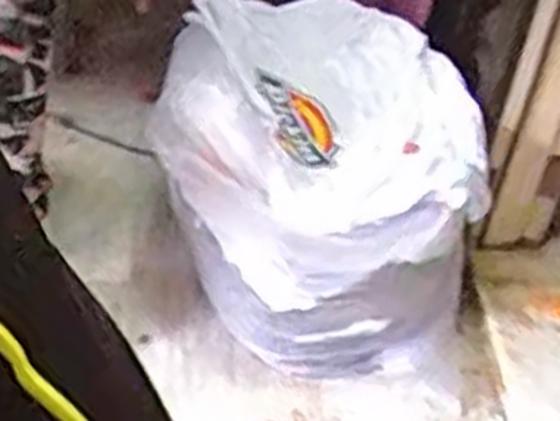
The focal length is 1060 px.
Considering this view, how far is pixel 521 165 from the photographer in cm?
184.2

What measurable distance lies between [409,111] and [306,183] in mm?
195

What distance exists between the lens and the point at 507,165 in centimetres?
180.9

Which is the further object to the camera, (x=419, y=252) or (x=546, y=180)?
(x=546, y=180)

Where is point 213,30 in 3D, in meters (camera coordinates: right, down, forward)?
(-0.105, -0.287, 1.691)

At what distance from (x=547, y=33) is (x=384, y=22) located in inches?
10.56

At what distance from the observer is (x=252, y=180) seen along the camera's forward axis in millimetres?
1474

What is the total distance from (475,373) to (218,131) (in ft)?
1.98

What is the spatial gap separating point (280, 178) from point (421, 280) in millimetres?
294

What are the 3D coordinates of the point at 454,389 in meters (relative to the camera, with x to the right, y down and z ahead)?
(0.290, 0.296, 1.763)

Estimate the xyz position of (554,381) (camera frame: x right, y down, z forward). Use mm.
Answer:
(439, 274, 1693)

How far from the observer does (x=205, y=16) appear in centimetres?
169.7

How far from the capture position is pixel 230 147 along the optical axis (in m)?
1.50

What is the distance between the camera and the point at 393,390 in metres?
1.62

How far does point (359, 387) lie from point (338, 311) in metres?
0.14

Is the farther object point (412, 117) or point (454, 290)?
point (454, 290)

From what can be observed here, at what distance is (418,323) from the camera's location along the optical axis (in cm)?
169.1

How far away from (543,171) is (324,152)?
446 millimetres

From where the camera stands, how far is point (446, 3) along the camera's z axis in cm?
182.0

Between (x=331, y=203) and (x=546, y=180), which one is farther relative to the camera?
(x=546, y=180)

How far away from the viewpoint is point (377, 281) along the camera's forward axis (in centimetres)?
156.6
